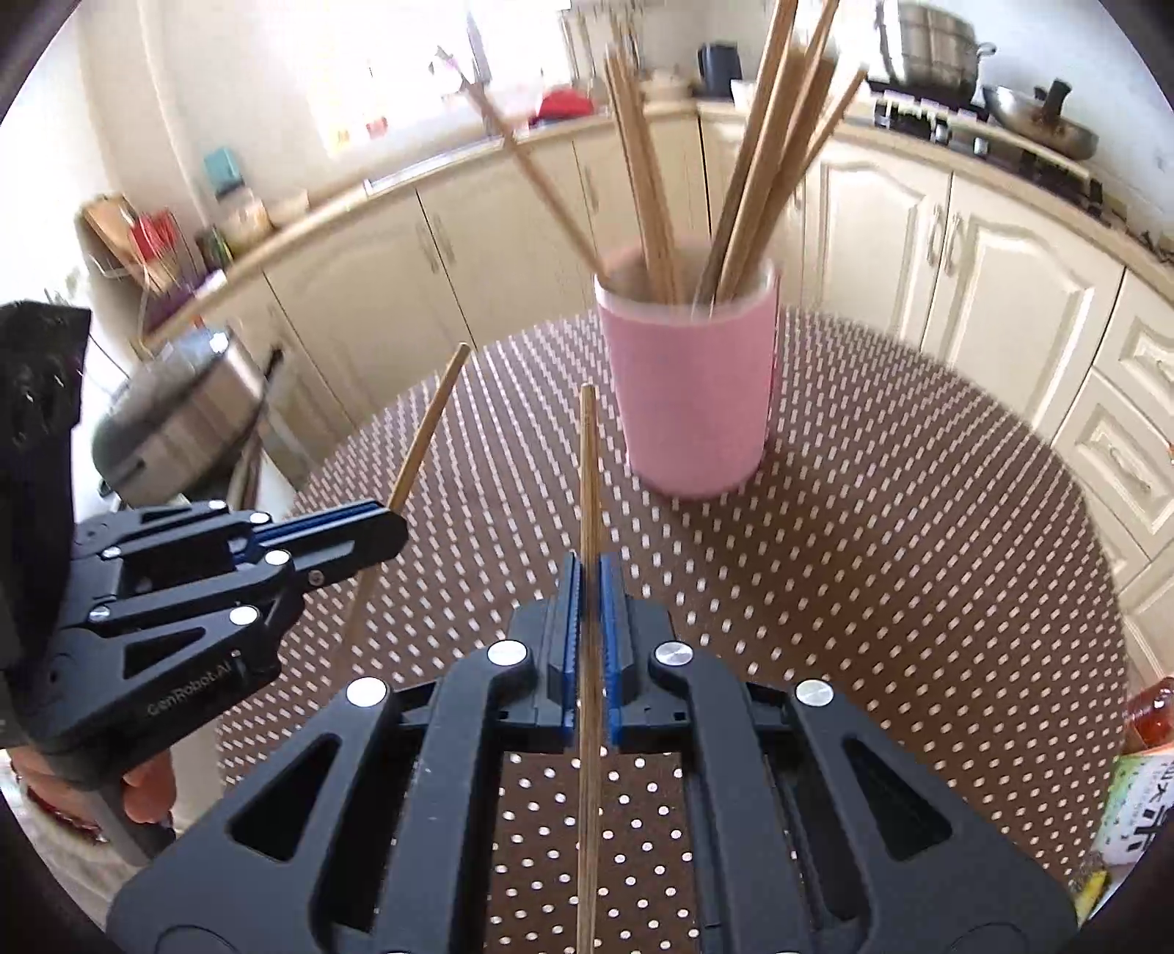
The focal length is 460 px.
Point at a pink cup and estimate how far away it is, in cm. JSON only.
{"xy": [690, 376], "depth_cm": 17.6}
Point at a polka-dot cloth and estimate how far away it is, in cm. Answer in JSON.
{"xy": [907, 551], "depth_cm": 18.0}
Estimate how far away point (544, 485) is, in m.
0.26
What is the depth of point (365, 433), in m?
0.33
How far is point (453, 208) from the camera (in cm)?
97.6
